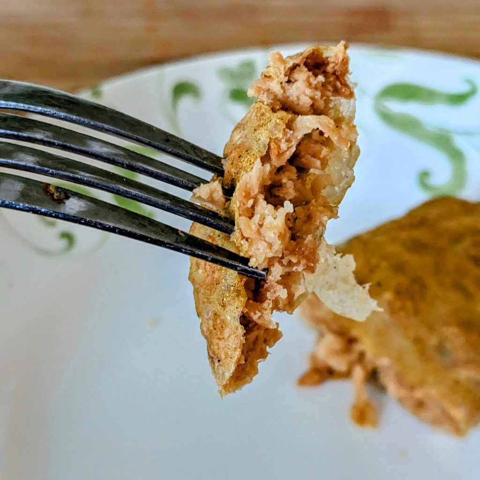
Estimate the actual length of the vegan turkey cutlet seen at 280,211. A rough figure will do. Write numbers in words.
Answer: Five centimetres.
